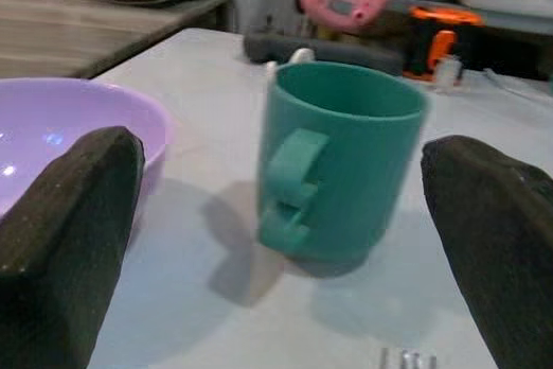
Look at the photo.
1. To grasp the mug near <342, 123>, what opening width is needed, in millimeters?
69 millimeters
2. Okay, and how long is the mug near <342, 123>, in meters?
0.110 meters
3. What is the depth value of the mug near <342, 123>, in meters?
0.179 meters
